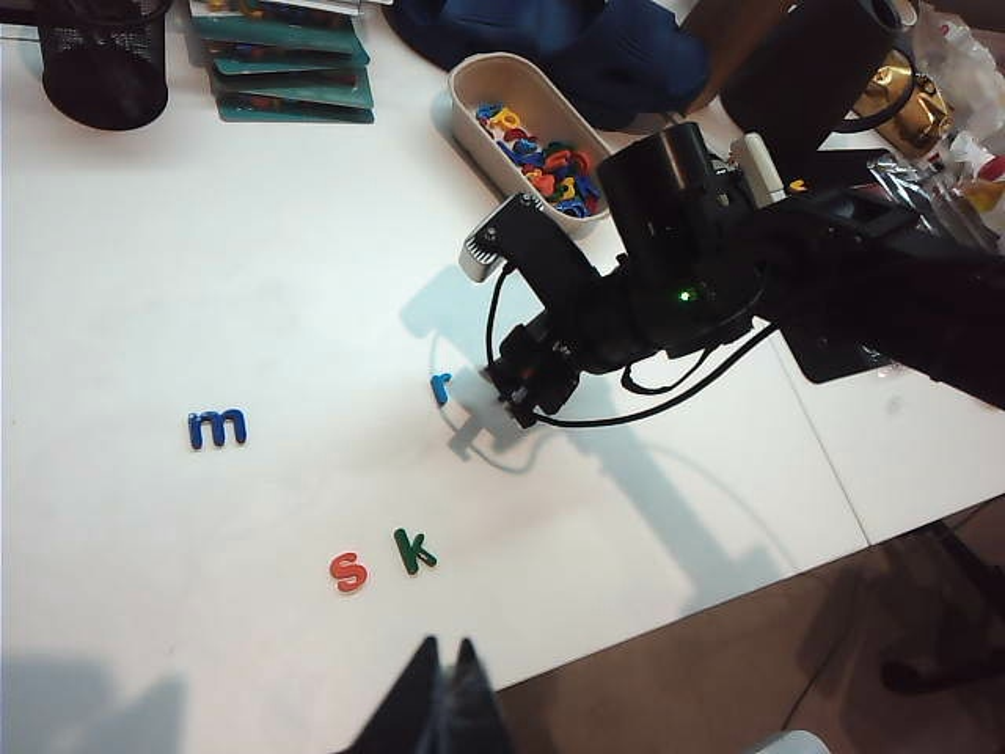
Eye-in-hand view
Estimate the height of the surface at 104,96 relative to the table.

Approximately 2.0 cm

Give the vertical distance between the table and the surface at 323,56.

Approximately 3.0 cm

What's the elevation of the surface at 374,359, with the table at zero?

Approximately 0.0 cm

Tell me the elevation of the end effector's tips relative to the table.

Approximately 37.9 cm

